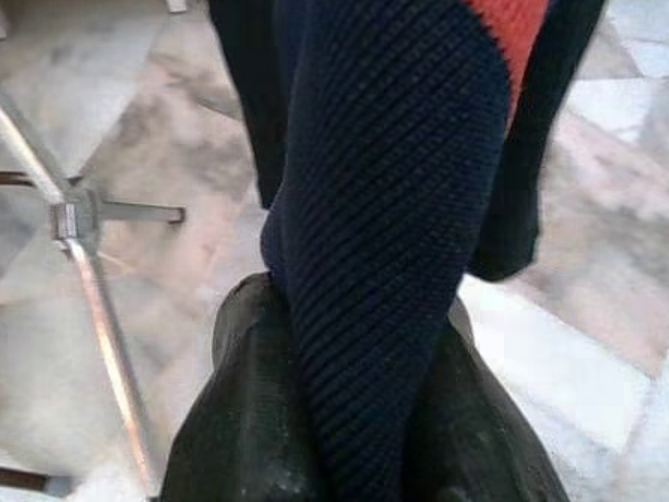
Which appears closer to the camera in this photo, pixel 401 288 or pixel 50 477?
pixel 401 288

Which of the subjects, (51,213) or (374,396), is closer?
(374,396)

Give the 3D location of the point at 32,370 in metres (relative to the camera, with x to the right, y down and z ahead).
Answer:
(-0.415, 0.165, 0.797)

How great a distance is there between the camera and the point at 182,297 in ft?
2.80

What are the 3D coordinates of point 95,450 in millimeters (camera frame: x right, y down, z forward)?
(-300, 251, 733)

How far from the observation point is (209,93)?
1.09 meters

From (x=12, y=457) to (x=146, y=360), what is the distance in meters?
0.20

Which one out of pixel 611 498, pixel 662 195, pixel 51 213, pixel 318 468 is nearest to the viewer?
pixel 318 468

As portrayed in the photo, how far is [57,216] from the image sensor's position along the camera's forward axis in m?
0.56

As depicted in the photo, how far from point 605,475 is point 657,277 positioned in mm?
290

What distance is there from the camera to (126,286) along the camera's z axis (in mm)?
866

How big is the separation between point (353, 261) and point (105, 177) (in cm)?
101.6

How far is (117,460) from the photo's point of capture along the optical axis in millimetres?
724

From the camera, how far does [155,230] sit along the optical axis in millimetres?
925

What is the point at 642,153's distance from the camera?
0.96 meters

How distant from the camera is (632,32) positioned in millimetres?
1111

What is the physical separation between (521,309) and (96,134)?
76.7 cm

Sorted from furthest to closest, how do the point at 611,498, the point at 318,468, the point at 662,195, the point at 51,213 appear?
the point at 662,195 → the point at 611,498 → the point at 51,213 → the point at 318,468

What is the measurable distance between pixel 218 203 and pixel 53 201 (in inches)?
15.79

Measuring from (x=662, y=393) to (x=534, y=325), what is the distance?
16.3 centimetres

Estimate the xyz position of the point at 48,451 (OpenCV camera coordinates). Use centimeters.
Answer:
(-36.2, 25.5, 73.4)

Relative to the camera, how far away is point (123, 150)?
1.02 m

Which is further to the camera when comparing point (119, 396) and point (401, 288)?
point (119, 396)
